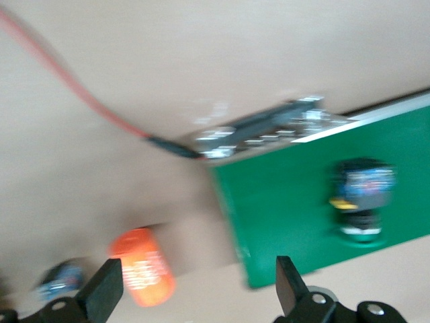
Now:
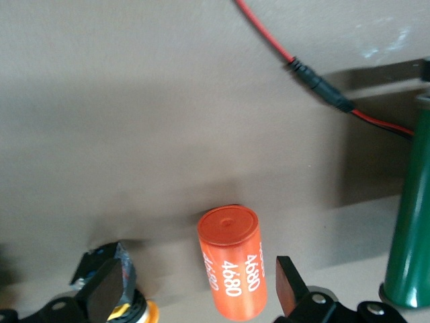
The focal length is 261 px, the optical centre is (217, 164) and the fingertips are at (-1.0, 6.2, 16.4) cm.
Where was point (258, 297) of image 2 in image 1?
[162, 288]
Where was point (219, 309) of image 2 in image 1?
[134, 299]
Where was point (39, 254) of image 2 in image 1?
[21, 273]
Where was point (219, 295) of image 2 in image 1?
[131, 290]
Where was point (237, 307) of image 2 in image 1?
[145, 296]
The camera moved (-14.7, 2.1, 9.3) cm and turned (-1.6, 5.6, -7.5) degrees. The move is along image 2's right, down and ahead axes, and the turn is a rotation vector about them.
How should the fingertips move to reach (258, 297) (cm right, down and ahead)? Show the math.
Same point in image 1: (162, 288)
Lens distortion: small
Corrected for the turn = (162, 288) rotated by (1.6, -5.6, 7.5) degrees = (120, 273)
Parallax in x = 120 − 258 = -138 px
Pixels from centre = 120 − 217 = -97 px
Depth = (focal length × move right − pixels from centre × move ahead) ÷ parallax = (261 × (-14.7) − (-97) × 9.3) ÷ (-138) = (-3836.7 − (-902.1)) ÷ (-138) = -2934.6 ÷ (-138) = 21.3 cm
Right of the camera ≈ 3.4 cm
Down from the camera ≈ 11.0 cm
From the fingertips = (right, down, depth) − fingertips = (3.4, 11.0, 21.3) − (-1.0, 6.2, 16.4) = (4.4, 4.8, 4.9) cm
Between the fingers? no
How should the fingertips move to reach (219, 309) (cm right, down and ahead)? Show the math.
Same point in image 1: (134, 299)
Lens distortion: small
Corrected for the turn = (134, 299) rotated by (1.6, -5.6, 7.5) degrees = (89, 281)
Parallax in x = 89 − 219 = -130 px
Pixels from centre = 89 − 217 = -128 px
Depth = (focal length × move right − pixels from centre × move ahead) ÷ parallax = (261 × (-14.7) − (-128) × 9.3) ÷ (-130) = (-3836.7 − (-1190.4)) ÷ (-130) = -2646.3 ÷ (-130) = 20.4 cm
Right of the camera = (x − centre x) × depth ÷ focal length = (219 − 217) × 20.4 ÷ 261 = 0.2 cm
Down from the camera = (y − centre y) × depth ÷ focal length = (309 − 164) × 20.4 ÷ 261 = 11.3 cm
From the fingertips = (right, down, depth) − fingertips = (0.2, 11.3, 20.4) − (-1.0, 6.2, 16.4) = (1.2, 5.1, 4.0) cm
Between the fingers? no
